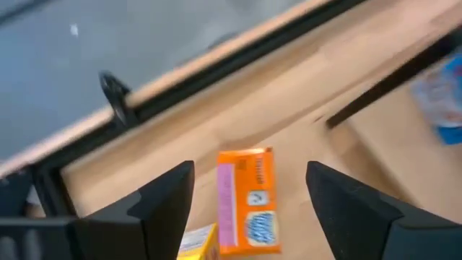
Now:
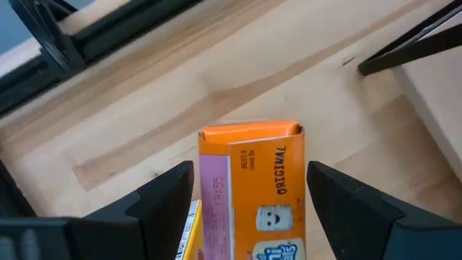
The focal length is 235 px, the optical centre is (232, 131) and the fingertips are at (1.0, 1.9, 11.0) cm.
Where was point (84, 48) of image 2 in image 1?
[139, 112]
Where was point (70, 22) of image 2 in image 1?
[130, 98]
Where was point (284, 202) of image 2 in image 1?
[264, 188]
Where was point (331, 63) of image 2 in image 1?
[306, 120]
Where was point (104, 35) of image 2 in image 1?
[151, 106]
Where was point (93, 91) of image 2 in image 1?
[141, 142]
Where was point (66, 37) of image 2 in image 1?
[129, 107]
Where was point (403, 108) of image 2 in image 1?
[360, 152]
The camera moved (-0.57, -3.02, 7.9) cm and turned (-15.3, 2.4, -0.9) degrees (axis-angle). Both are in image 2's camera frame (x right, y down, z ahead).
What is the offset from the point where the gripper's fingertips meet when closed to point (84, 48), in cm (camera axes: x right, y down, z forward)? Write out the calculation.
In image 1: (139, 112)
Lens distortion: small
Without the rotation = (139, 112) rotated by (15.3, -2.4, 0.9) degrees = (122, 43)
Parallax in x = 122 − 84 = 38 px
Pixels from centre = 122 − 232 = -110 px
Depth = (focal length × move right − pixels from centre × move ahead) ÷ parallax = (235 × (-0.57) − (-110) × 7.9) ÷ 38 = (-133.95 − (-869)) ÷ 38 = 735.05 ÷ 38 = 19.3 cm
Right of the camera ≈ -12.3 cm
Down from the camera ≈ -7.0 cm
From the fingertips = (right, down, depth) − fingertips = (-12.3, -7.0, 19.3) − (1.0, 1.9, 11.0) = (-13.3, -8.9, 8.3) cm
Between the fingers? no
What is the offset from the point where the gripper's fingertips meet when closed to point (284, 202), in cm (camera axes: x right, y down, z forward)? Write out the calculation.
In image 1: (264, 188)
Lens distortion: small
Without the rotation = (264, 188) rotated by (15.3, -2.4, 0.9) degrees = (253, 124)
Parallax in y = 124 − 202 = -78 px
Pixels from centre = 124 − 131 = -7 px
Depth = (focal length × move down − pixels from centre × move ahead) ÷ parallax = (235 × (-3.02) − (-7) × 7.9) ÷ (-78) = (-709.7 − (-55.3)) ÷ (-78) = -654.4 ÷ (-78) = 8.4 cm
Right of the camera = (x − centre x) × depth ÷ focal length = (284 − 232) × 8.4 ÷ 235 = 1.9 cm
Down from the camera = (y − centre y) × depth ÷ focal length = (202 − 131) × 8.4 ÷ 235 = 2.5 cm
From the fingertips = (right, down, depth) − fingertips = (1.9, 2.5, 8.4) − (1.0, 1.9, 11.0) = (0.9, 0.6, -2.6) cm
Between the fingers? maybe
